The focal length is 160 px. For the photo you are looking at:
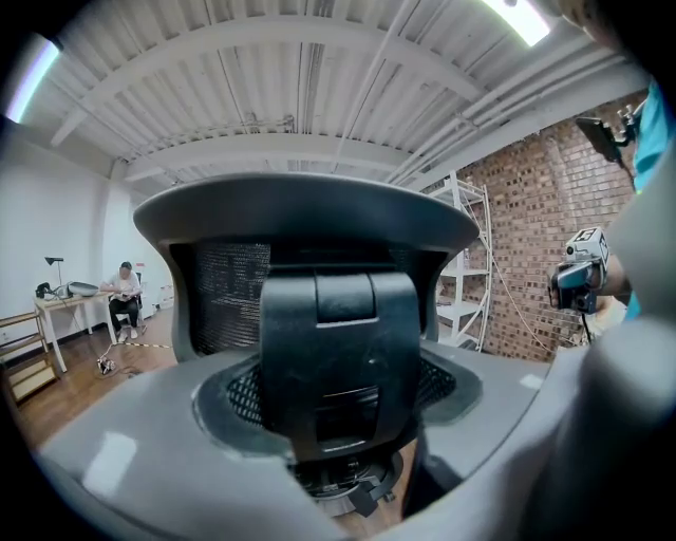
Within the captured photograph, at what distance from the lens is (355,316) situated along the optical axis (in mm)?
93
